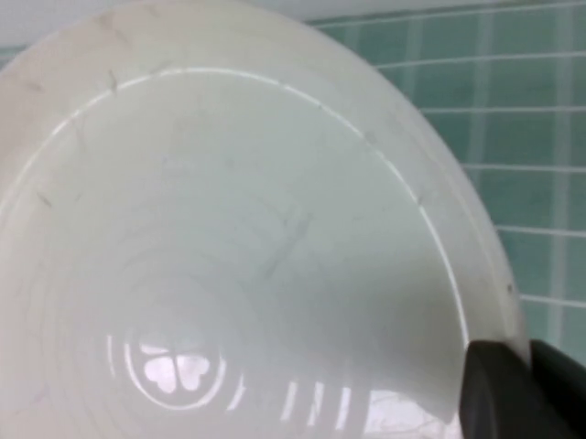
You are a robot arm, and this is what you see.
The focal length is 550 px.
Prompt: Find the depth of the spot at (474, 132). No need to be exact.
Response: Somewhere near 38 cm.

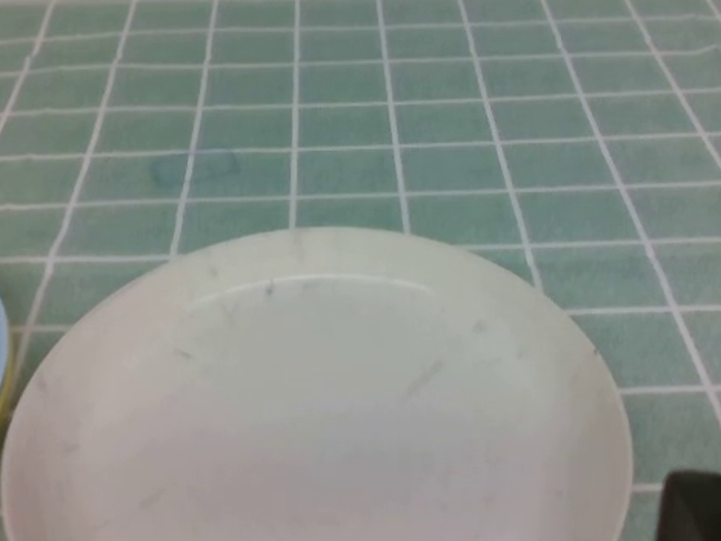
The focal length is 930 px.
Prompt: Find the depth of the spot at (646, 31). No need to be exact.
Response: Somewhere near 56 cm.

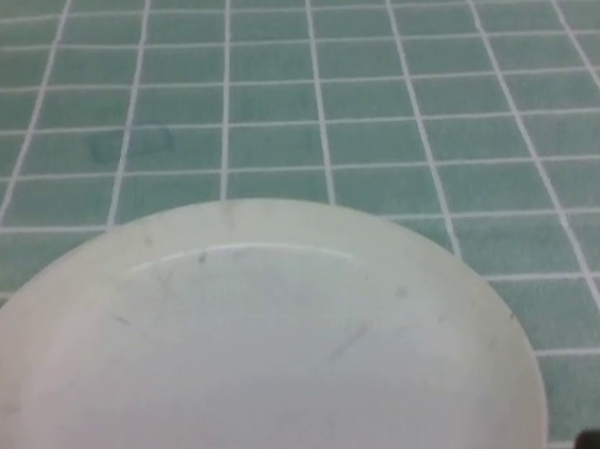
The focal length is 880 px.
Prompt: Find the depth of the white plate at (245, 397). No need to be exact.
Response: Somewhere near 31 cm.

